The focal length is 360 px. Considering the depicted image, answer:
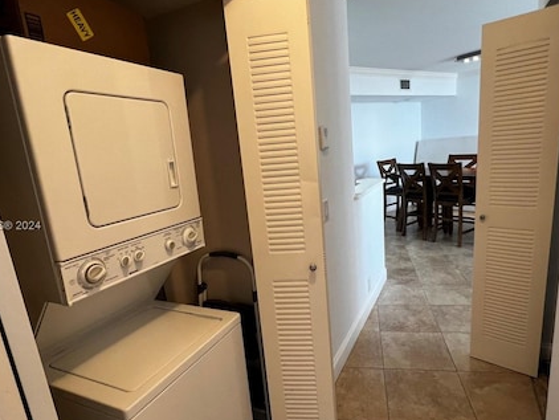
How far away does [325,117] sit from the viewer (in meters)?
1.96

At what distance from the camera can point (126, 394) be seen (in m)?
1.03

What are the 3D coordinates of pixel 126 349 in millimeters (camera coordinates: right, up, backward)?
(-531, -489, -1266)

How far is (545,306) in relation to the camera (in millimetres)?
2068

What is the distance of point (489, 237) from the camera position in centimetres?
205

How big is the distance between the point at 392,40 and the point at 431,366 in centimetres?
323

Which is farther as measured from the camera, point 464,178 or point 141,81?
point 464,178

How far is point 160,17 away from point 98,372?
1436mm

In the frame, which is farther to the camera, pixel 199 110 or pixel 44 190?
pixel 199 110

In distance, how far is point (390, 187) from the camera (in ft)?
19.7

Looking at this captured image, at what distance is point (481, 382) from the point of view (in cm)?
202

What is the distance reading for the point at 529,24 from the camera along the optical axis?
1744 millimetres

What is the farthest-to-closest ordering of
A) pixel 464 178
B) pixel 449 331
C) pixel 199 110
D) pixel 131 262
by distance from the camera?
pixel 464 178 > pixel 449 331 > pixel 199 110 > pixel 131 262

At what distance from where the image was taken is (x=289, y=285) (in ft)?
4.85

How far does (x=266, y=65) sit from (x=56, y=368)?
124cm

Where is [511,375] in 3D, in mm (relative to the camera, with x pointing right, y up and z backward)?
(1392, -993, -2052)

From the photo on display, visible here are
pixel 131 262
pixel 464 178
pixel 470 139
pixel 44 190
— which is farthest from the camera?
pixel 470 139

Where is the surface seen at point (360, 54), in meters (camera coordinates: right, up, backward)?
(1.01, 1.88, -4.48)

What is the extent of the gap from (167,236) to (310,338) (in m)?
0.73

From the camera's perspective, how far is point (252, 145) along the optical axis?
1387mm

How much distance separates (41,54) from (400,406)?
215 centimetres

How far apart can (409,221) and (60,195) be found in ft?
17.7

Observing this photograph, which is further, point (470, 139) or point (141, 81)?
point (470, 139)
